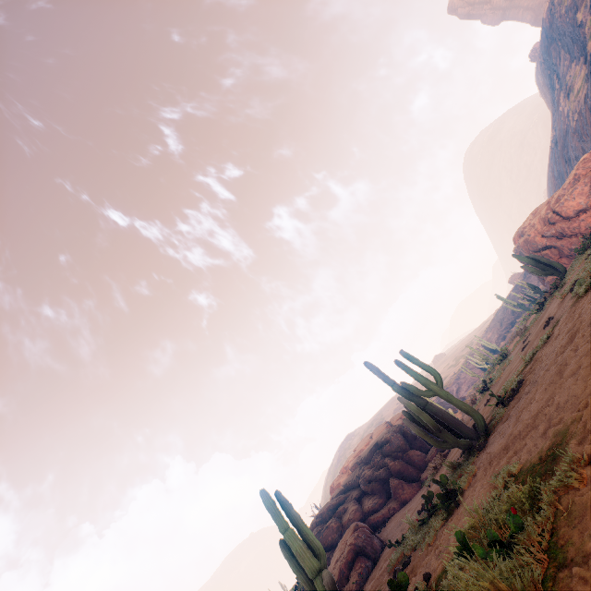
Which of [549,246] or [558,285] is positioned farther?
[549,246]

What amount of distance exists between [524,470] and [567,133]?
6584cm

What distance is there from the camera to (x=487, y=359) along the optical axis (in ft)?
121

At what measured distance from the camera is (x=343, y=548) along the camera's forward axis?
13180 mm

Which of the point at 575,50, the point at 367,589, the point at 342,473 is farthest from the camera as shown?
the point at 575,50

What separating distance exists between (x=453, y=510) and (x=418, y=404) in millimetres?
3549

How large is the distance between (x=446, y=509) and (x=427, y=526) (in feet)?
5.18

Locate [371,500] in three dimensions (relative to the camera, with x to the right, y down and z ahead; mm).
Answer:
(4496, 12070, 17438)

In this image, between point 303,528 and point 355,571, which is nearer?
point 303,528

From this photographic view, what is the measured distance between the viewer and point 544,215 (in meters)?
24.9

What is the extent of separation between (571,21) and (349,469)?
70.8 metres

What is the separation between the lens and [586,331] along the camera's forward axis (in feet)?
16.9

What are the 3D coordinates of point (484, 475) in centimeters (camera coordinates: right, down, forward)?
(347, 330, 544)

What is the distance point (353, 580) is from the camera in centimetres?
1111

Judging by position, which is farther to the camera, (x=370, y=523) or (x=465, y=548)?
(x=370, y=523)

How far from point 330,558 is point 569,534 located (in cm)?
1958

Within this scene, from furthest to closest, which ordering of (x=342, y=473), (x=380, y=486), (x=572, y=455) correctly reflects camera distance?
(x=342, y=473) > (x=380, y=486) > (x=572, y=455)

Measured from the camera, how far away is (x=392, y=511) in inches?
625

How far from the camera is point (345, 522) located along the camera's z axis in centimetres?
1727

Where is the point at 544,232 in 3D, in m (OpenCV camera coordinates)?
(20.90, -5.31, 24.81)

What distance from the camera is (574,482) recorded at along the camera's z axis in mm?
2314

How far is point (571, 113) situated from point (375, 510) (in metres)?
62.3

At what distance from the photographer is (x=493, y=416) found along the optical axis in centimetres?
895
